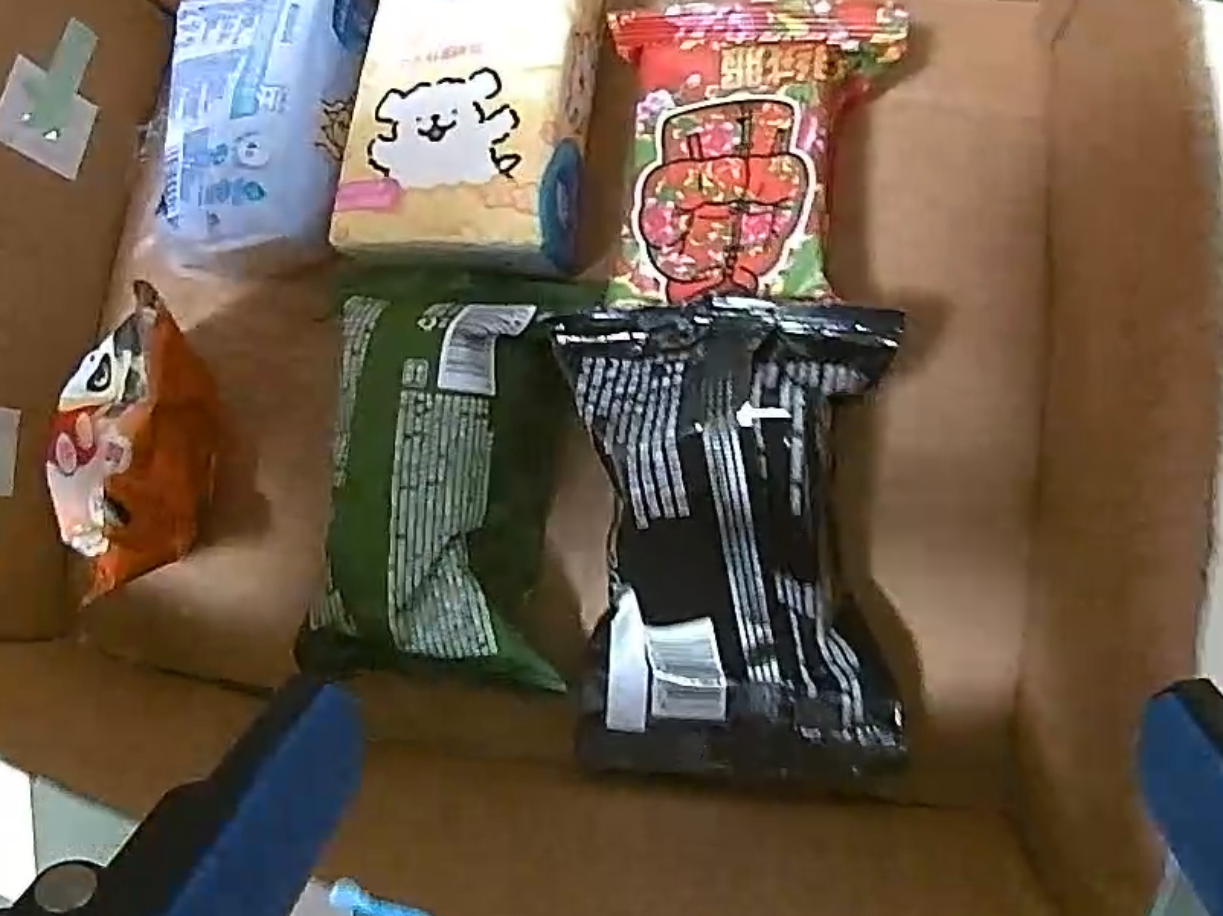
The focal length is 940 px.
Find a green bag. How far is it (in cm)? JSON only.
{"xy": [442, 496], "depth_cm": 21.6}
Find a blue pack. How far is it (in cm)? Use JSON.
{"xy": [244, 130], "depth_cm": 23.8}
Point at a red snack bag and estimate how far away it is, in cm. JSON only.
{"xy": [747, 153], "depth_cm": 23.1}
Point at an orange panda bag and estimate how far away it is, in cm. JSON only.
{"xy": [122, 450], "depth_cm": 21.4}
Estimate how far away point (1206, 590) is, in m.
0.133
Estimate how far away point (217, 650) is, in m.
0.257
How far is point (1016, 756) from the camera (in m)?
0.222
